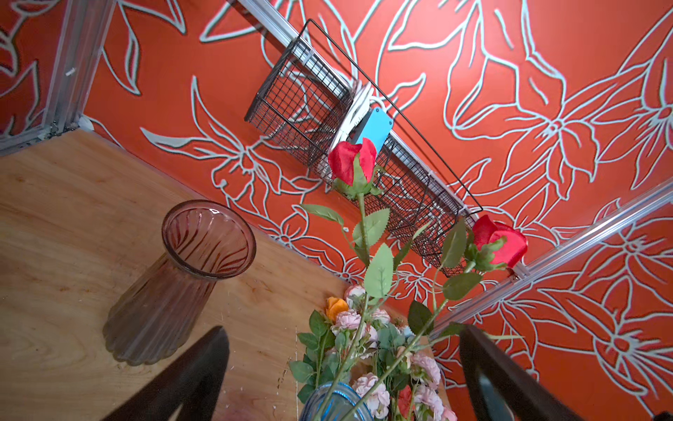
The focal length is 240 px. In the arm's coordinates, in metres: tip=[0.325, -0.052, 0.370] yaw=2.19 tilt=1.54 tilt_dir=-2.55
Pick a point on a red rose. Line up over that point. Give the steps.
Red rose: at (489, 230)
Where the gripper would land: below the picture
Gap right in the picture ≈ 0.170 m
Gap up in the picture ≈ 0.160 m
Picture right, in the arm's axes = (cos(yaw), sin(yaw)) = (cos(2.19), sin(2.19)) = (-0.580, 0.814)
Picture up, in the arm's axes = (-sin(yaw), cos(yaw)) = (-0.814, -0.580)
Move = gap right · picture right + gap up · picture up = 0.170 · (-0.580, 0.814) + 0.160 · (-0.814, -0.580) = (-0.229, 0.046) m
Goal = tip + move = (0.325, -0.052) + (-0.229, 0.046) = (0.096, -0.006) m
Distance to move = √((-0.229)² + 0.046²) = 0.234 m
Lined up already (within 0.02 m)? 0.234 ≥ 0.02, so no
